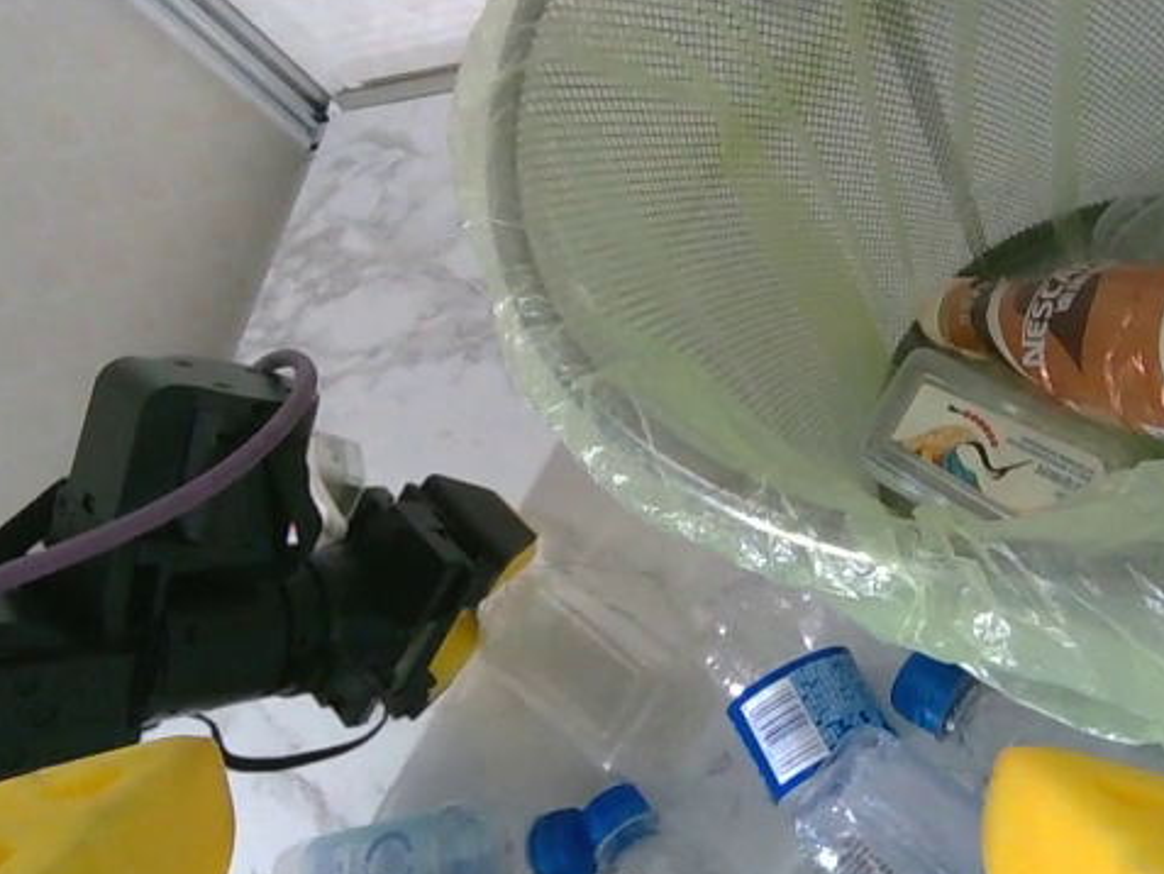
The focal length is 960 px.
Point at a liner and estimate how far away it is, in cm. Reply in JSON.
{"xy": [1092, 562], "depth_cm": 12.7}
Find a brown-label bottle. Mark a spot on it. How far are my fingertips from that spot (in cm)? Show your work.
Where the fingertips would meet: pixel (608, 793), depth ≈ 9.3 cm
Brown-label bottle: pixel (1116, 347), depth ≈ 31.3 cm
Forward = object depth − fingertip depth = 31.3 − 9.3 = 22.0 cm
Right of the fingertips ≈ 16.8 cm
Down from the fingertips ≈ -6.1 cm
Distance = √(forward² + right² + down²) = √(22.0² + 16.8² + (-6.1)²) = 28.3 cm
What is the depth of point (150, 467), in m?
0.304
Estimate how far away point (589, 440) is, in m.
0.182
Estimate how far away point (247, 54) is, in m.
0.805
